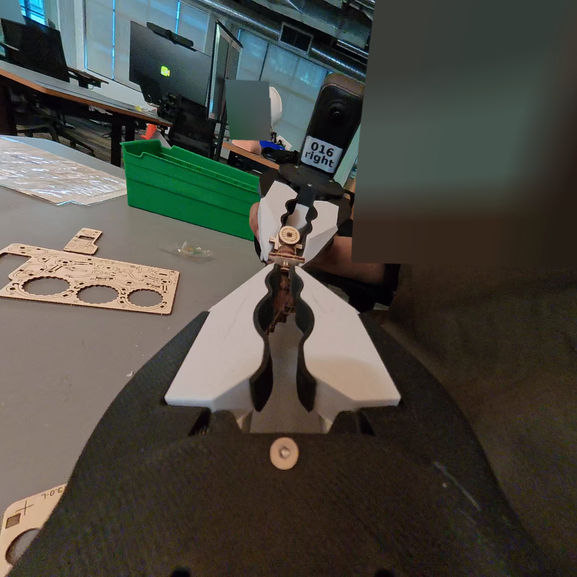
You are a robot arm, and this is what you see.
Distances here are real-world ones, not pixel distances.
* **d(the spot at pixel (134,43), the spot at pixel (16,47)):** 2.81 metres
* **larger camera distance the spot at pixel (20,311) or the spot at pixel (24,75):** The spot at pixel (24,75)
* **the spot at pixel (134,43) distance from lens:** 4.24 metres
* **lens-to-spot at pixel (488,381) distance:** 0.18 metres
